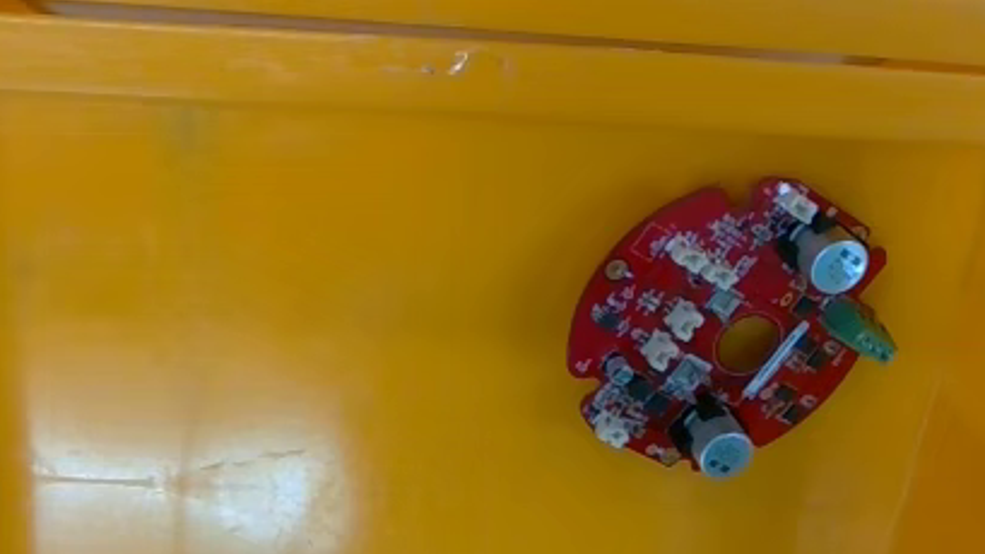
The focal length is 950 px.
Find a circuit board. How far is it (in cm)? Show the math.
Location: (658, 326)
Edges: (603, 440), (837, 206)
Span in pixels = √((837 - 603)² + (440 - 206)²) = 331 px
Real span ≈ 9.1 cm
Depth = focal length · real span / span in pixels = 950 · 9.1 / 331 = 26.1 cm
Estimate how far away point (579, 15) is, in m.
0.180
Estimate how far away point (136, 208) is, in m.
0.257
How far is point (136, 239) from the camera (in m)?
0.260
